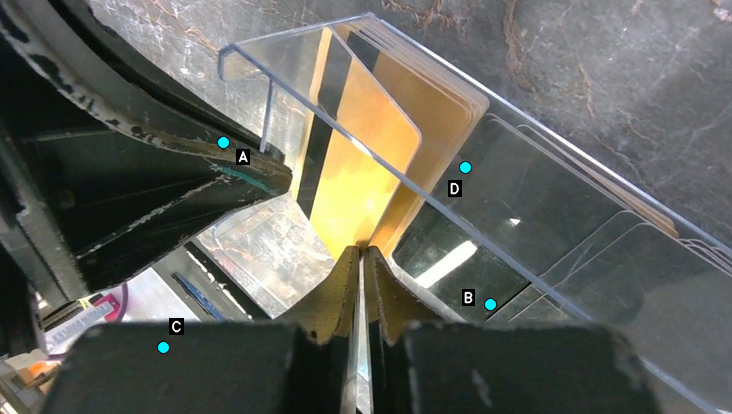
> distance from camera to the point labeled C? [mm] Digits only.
33
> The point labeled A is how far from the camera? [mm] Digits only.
119
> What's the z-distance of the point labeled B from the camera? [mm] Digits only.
170
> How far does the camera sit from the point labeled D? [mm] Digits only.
131
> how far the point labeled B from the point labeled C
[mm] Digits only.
159
